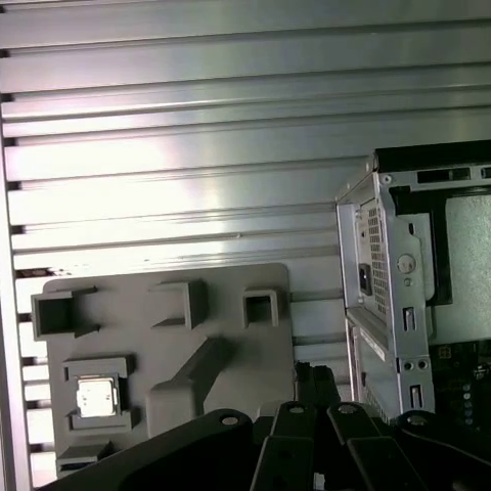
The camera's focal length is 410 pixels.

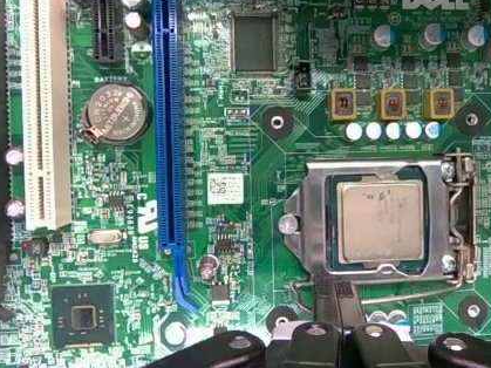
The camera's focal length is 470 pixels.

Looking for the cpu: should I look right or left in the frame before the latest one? left
